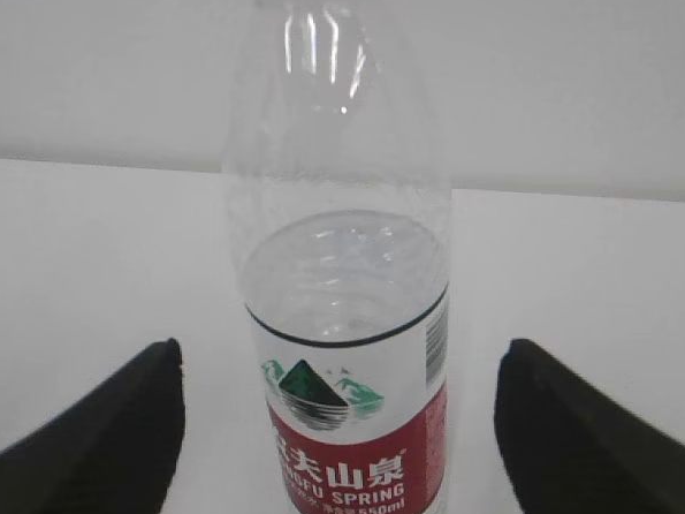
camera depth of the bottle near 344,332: 14.5 cm.
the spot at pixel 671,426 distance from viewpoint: 25.9 cm.
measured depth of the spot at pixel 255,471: 25.8 cm.
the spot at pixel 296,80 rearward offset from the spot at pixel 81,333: 9.2 cm.
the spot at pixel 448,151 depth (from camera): 44.1 cm.
